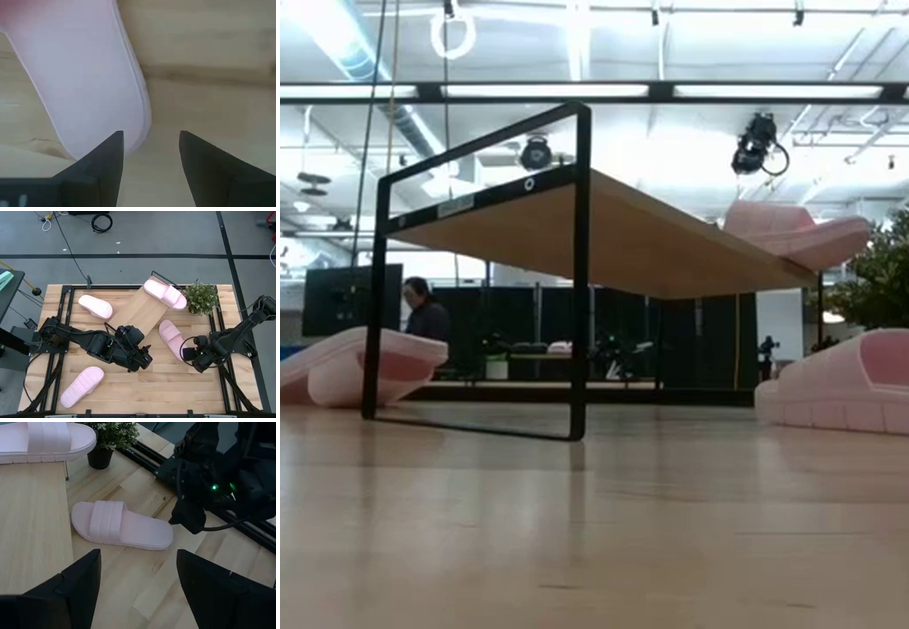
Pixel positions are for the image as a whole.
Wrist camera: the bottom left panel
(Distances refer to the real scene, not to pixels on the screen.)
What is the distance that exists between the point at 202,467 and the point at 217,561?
245 millimetres

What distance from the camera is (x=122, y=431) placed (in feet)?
1.452

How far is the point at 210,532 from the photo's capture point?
534 millimetres

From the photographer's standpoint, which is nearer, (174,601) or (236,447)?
(236,447)

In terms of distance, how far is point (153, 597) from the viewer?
0.407 m

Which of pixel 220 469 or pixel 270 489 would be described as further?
pixel 220 469

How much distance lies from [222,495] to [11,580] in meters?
0.379

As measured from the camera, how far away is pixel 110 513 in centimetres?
42.5

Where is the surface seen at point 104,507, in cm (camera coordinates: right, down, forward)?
(-7.8, -4.2, 43.3)

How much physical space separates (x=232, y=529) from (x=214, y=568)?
20.90 inches

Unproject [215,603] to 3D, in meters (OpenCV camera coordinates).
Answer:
(0.029, 0.030, 0.073)

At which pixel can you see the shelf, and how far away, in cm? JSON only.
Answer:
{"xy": [6, 531], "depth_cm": 26.8}

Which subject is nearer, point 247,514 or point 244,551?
point 247,514

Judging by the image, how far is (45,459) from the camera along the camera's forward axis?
33.8 centimetres

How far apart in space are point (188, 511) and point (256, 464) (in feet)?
0.414

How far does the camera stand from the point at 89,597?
0.080 meters

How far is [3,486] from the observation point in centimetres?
30.6

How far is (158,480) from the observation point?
591 mm
